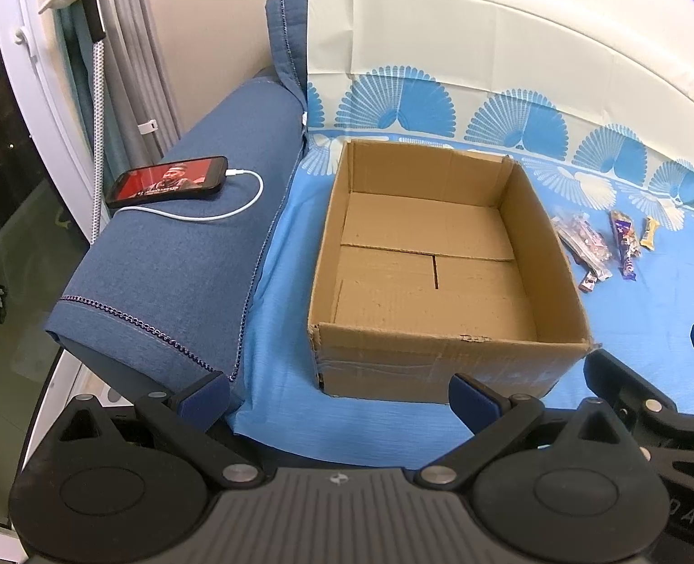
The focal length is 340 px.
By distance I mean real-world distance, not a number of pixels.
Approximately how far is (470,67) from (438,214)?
374mm

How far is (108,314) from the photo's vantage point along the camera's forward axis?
0.251m

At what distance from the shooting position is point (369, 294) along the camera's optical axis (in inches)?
16.64

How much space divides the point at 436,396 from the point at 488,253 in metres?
0.237

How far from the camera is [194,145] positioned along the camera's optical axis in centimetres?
44.9

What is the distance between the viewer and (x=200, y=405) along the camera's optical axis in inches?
4.12

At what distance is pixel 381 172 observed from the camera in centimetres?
52.4

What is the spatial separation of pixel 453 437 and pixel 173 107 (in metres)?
1.122

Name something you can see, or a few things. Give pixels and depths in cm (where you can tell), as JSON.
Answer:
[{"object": "denim-covered armrest", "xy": [178, 262], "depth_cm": 31.2}, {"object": "white cable", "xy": [206, 219]}, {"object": "phone", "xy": [167, 182], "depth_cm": 36.0}]

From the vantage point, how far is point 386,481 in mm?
56

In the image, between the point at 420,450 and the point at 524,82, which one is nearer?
the point at 420,450

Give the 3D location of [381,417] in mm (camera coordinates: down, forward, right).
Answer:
(150, 351, 39)

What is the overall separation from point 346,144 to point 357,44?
301 millimetres

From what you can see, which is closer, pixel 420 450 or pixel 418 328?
pixel 420 450

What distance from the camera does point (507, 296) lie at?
423 mm

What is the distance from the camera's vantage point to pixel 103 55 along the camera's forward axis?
1.463 ft

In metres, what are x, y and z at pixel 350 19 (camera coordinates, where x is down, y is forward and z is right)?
(-0.543, 0.542, 0.009)

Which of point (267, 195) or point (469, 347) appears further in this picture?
point (267, 195)
